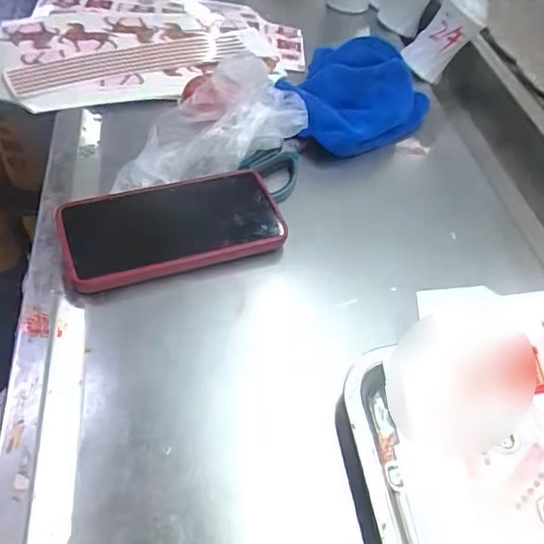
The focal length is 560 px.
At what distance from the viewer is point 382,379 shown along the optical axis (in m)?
0.371

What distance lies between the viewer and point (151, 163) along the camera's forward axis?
0.473 metres

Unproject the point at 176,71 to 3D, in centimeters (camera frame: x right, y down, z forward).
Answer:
(-10.3, -21.8, 60.9)

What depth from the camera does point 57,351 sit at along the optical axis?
367mm

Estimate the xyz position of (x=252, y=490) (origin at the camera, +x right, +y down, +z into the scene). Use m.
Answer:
(-0.012, 0.132, 0.339)

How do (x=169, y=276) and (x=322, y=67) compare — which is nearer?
(x=169, y=276)

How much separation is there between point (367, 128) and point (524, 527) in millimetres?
380

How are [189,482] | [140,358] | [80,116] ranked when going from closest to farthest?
[189,482]
[140,358]
[80,116]

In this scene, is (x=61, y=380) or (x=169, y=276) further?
(x=169, y=276)

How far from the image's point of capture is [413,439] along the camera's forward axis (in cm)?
34.9

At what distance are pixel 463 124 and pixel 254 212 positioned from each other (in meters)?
0.312

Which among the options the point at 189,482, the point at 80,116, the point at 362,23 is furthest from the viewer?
the point at 362,23

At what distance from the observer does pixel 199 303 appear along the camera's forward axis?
0.401 meters

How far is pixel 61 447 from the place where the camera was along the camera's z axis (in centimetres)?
32.5

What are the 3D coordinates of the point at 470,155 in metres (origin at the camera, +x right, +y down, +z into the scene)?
(0.204, -0.119, 0.576)

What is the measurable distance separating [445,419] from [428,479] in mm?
40

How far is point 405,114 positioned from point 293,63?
184 millimetres

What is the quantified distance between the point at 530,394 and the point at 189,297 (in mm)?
241

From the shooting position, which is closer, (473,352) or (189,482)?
(189,482)

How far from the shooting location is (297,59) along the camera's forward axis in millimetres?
698

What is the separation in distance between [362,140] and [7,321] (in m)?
0.959

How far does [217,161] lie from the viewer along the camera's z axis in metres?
0.486

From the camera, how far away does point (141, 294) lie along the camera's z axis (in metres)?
0.405
